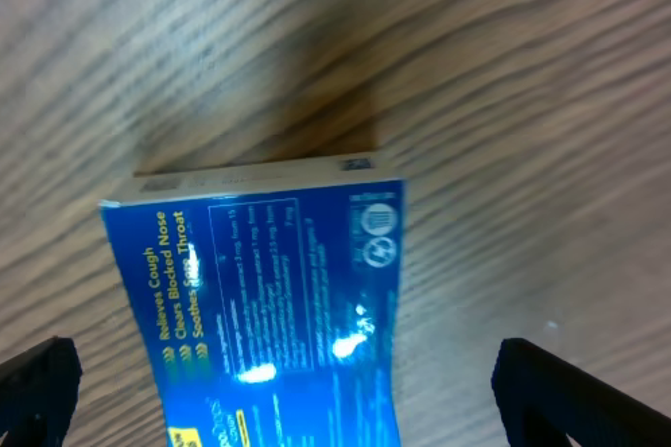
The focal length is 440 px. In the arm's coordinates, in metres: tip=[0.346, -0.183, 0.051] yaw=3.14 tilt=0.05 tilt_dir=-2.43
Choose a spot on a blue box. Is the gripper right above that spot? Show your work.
Blue box: at (255, 245)
Where the gripper would land: (276, 285)
Offset right in the picture ≈ -0.005 m
Offset up in the picture ≈ 0.011 m
Picture right, in the arm's axes = (cos(yaw), sin(yaw)) = (cos(3.14), sin(3.14)) = (-1.000, 0.002)
Picture up, in the arm's axes = (-sin(yaw), cos(yaw)) = (-0.002, -1.000)
Move = offset right × picture right + offset up × picture up = -0.005 × (-1.000, 0.002) + 0.011 × (-0.002, -1.000) = (0.005, -0.011) m
New position = tip + move = (0.346, -0.183) + (0.005, -0.011) = (0.351, -0.194) m
Distance to move = √(0.005² + (-0.011)²) = 0.012 m
Lined up (within 0.02 m)? 0.012 < 0.02, so yes
